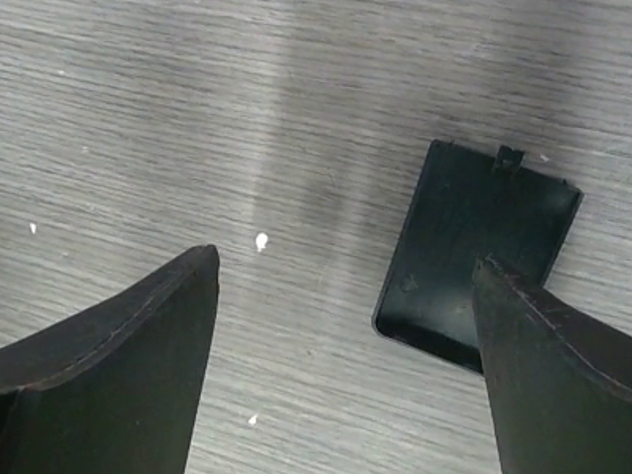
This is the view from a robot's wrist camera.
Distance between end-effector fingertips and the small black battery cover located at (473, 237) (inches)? 1.4 inches
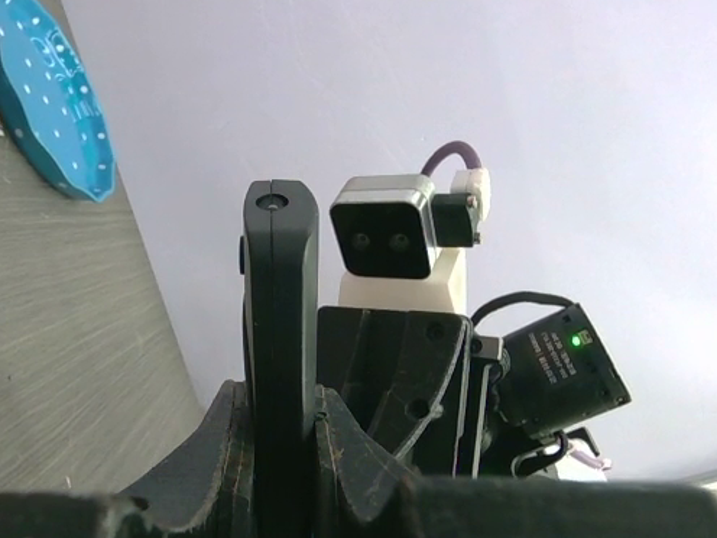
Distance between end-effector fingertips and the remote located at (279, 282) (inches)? 2.5 inches
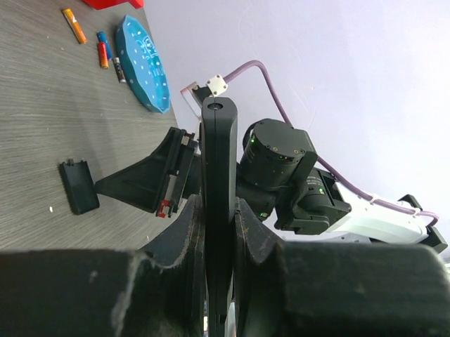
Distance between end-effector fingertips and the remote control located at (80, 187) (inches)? 8.5 inches
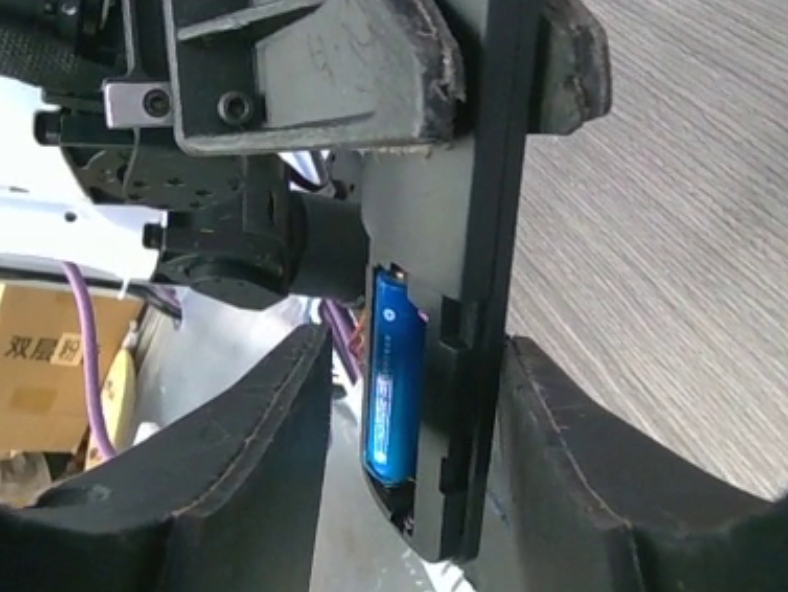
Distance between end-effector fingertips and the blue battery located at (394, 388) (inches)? 0.3 inches
